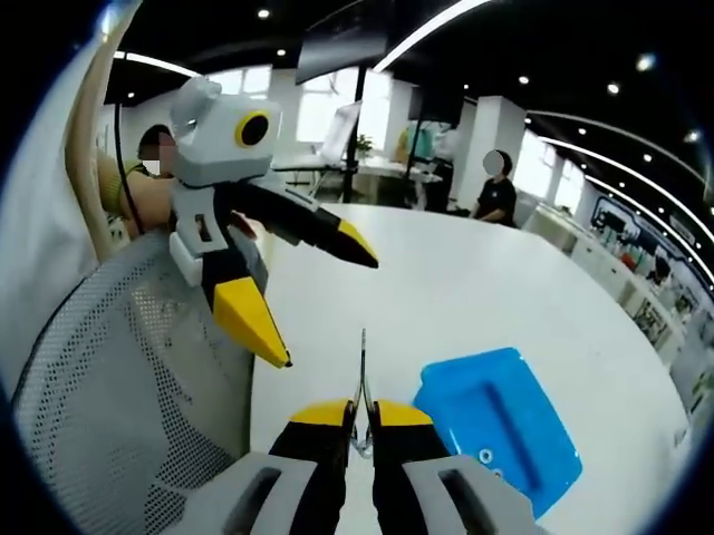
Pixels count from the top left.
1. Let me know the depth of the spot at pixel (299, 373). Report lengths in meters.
0.219 m.
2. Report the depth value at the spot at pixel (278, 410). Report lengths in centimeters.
18.2 cm.
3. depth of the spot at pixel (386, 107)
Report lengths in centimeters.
321.1 cm.
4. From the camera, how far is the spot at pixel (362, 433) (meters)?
0.177 m.
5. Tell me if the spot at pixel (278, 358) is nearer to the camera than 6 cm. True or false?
False.
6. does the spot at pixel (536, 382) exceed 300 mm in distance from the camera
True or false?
False.
